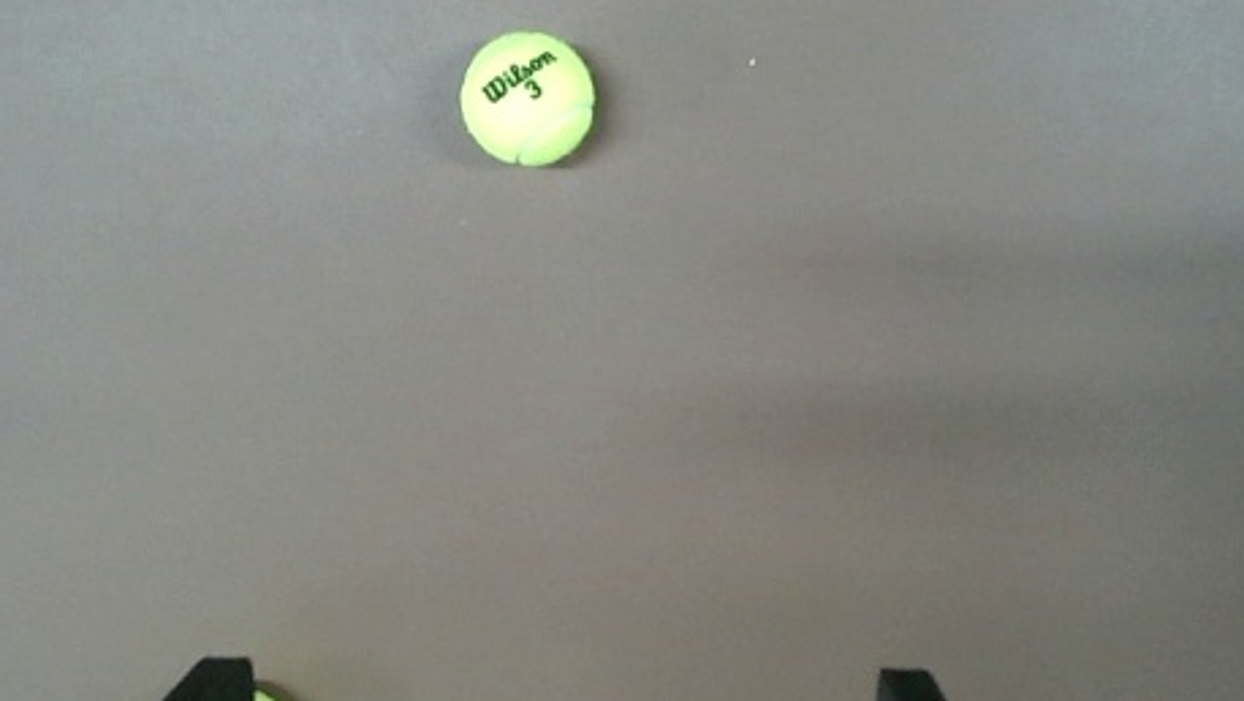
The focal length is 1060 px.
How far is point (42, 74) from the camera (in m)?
0.586
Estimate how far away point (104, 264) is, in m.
0.606
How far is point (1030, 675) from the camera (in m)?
0.647
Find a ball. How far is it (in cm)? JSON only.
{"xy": [525, 88], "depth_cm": 52.3}
